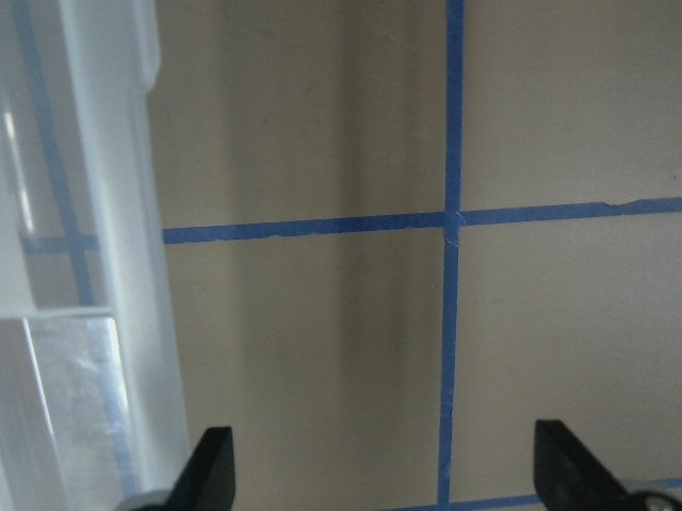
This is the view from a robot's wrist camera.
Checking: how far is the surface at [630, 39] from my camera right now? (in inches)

around 11.7 in

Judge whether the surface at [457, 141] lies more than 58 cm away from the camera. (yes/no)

no

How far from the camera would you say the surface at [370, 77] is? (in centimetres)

around 29.1 cm

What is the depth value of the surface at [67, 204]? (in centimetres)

around 29.7 cm

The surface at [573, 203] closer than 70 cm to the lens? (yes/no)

yes

